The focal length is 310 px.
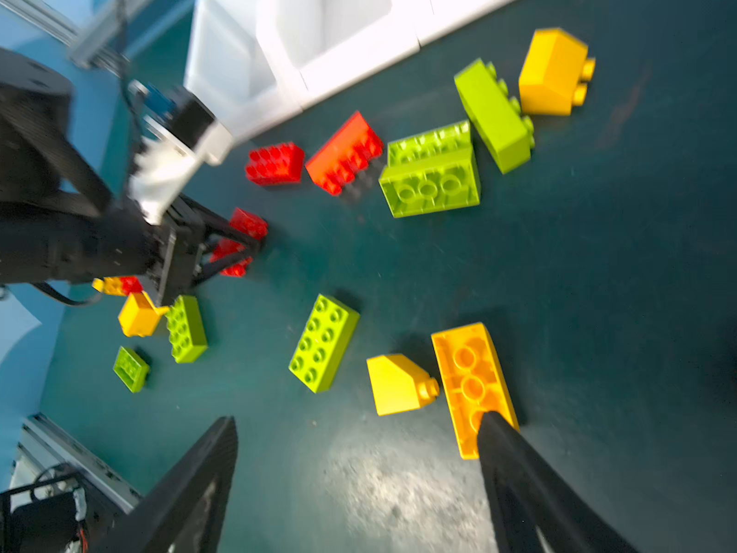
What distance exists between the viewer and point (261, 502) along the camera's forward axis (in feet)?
0.872

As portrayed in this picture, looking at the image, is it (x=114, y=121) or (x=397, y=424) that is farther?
(x=114, y=121)

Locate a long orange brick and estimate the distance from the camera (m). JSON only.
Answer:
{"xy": [468, 379], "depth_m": 0.189}

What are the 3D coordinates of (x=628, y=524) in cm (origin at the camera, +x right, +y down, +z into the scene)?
(12.5, 11.2, 16.6)

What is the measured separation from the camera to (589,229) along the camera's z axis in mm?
194

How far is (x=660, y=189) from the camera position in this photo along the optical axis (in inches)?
7.19

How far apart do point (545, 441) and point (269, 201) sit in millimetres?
301

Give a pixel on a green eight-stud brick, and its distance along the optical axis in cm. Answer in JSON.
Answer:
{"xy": [323, 343], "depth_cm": 24.3}

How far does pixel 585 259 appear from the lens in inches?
7.58

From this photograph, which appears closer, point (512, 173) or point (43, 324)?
point (512, 173)

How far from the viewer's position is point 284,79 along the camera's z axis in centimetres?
28.1

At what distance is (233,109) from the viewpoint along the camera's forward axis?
346mm

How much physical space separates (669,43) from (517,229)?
0.128 metres

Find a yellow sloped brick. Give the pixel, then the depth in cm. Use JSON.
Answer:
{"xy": [400, 385], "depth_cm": 19.6}

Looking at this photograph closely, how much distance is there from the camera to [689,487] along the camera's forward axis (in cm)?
16.0

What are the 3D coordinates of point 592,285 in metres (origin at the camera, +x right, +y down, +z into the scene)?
(0.126, 0.004, 0.189)

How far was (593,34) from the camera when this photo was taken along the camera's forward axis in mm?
212

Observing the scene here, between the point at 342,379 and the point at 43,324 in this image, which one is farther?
the point at 43,324

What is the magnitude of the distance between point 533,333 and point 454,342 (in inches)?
1.84

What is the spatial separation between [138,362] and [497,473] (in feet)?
1.430
